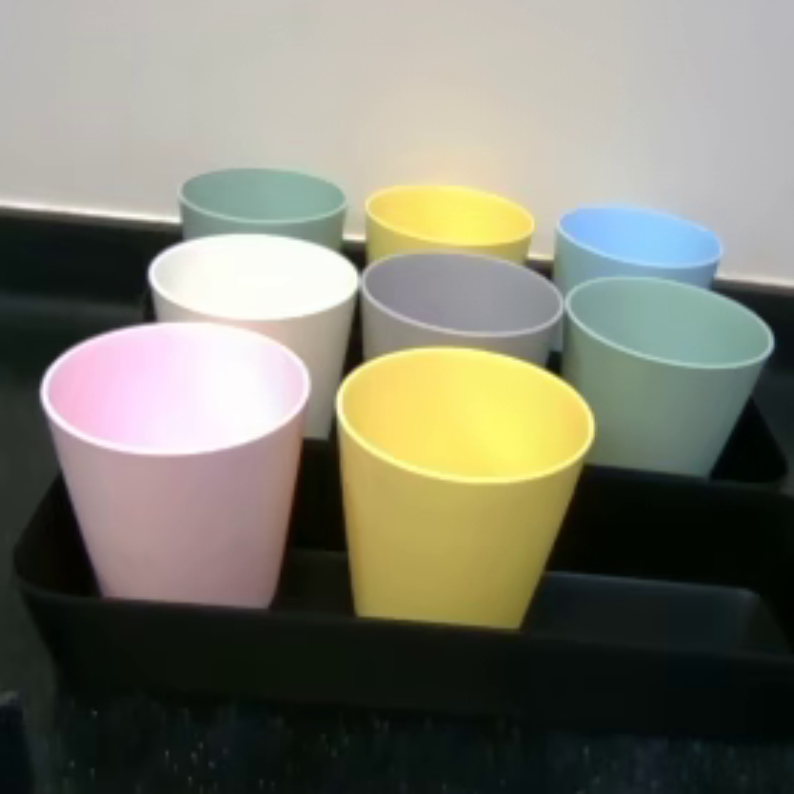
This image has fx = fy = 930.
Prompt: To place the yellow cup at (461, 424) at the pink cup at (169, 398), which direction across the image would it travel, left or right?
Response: left

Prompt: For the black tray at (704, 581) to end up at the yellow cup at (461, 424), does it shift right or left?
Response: left

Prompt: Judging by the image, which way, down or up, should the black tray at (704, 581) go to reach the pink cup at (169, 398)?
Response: up

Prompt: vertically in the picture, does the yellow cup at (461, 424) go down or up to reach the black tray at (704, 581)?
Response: down

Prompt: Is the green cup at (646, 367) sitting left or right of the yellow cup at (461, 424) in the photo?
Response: right

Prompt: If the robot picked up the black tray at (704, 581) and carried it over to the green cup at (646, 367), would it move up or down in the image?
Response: up

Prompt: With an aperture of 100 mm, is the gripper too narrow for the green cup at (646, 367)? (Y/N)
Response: N

